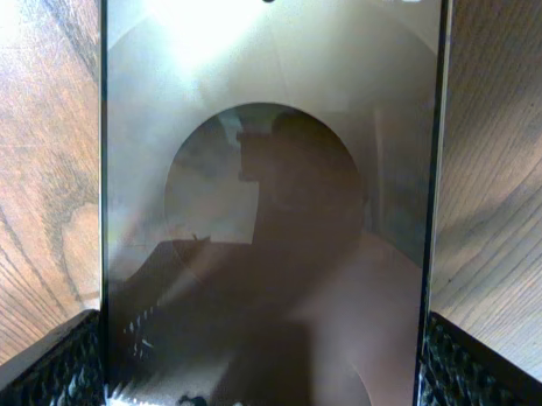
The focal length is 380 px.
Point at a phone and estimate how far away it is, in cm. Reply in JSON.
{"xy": [272, 91], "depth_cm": 8.1}
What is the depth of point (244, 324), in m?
0.10
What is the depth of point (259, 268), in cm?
9.3
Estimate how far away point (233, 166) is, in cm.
8.7
